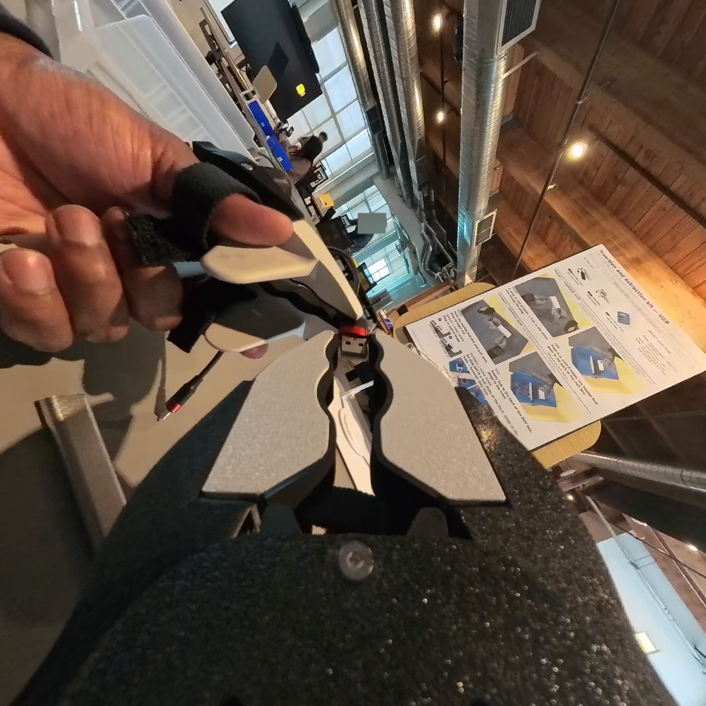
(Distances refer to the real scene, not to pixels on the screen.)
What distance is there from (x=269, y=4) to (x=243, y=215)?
6584 mm

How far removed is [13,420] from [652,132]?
3.268 metres

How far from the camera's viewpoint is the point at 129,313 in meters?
0.140

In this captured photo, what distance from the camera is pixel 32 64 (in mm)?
105

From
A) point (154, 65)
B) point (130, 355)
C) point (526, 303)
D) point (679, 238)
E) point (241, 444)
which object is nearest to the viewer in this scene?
point (241, 444)

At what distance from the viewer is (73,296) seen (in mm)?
116

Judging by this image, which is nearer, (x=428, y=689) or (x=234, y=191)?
(x=428, y=689)

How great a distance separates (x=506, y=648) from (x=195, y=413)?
0.220 meters

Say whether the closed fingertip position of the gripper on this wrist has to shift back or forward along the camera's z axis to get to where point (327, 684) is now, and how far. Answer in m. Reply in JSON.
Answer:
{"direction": "back", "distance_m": 0.106}

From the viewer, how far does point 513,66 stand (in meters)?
2.683

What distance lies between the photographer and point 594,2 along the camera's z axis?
228.2cm

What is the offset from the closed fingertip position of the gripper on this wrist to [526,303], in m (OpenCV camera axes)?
(0.329, -0.086, 0.421)

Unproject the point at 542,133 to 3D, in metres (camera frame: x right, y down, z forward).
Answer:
(2.177, -2.529, 3.409)

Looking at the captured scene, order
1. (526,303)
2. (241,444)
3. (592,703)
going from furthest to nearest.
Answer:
(526,303), (241,444), (592,703)

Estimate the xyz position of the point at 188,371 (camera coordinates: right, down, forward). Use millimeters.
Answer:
(-128, 15, 230)

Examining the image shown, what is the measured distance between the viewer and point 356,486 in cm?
41.0

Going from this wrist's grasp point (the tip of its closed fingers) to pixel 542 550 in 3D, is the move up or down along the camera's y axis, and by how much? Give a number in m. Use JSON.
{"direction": "down", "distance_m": 0.046}

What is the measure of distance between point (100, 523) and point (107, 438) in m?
0.041

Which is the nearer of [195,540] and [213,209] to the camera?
[195,540]

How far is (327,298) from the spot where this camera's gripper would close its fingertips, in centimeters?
2.4

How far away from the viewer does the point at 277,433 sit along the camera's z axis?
77mm

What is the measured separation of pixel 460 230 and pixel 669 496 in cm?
458.6

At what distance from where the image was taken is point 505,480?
0.068 meters

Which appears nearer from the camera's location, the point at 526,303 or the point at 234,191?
the point at 234,191

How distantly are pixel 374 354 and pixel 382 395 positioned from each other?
0.031 m

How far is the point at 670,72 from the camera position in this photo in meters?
2.052

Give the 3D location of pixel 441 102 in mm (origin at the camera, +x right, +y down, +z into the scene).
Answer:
(1289, -3653, 4318)
